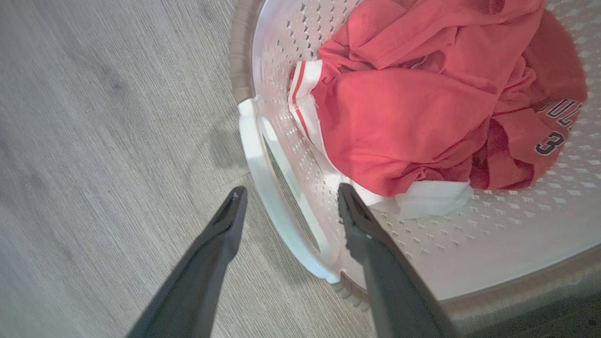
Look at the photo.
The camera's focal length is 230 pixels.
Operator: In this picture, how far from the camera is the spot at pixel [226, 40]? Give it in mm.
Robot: 289
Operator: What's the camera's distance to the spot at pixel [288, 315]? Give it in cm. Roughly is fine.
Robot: 35
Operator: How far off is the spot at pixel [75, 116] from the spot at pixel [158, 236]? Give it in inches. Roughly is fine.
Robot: 8
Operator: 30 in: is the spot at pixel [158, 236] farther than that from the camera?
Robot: No
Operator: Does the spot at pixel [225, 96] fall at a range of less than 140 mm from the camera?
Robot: No
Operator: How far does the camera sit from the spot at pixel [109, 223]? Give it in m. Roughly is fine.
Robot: 0.35
